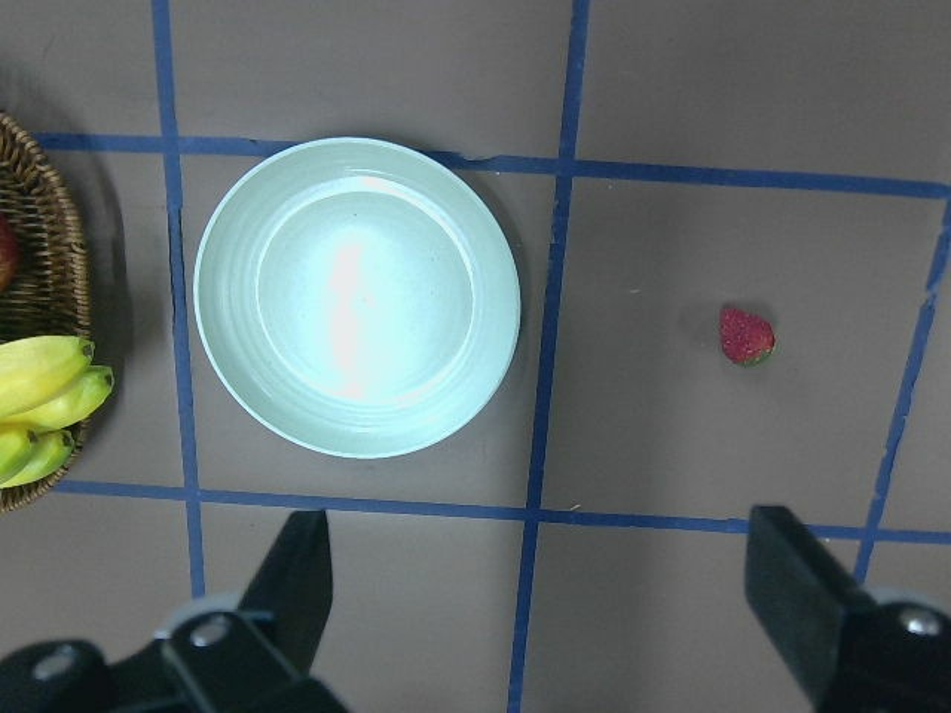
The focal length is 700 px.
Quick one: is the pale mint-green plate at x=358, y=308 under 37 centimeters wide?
yep

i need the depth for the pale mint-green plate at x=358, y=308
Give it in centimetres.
43.4 centimeters

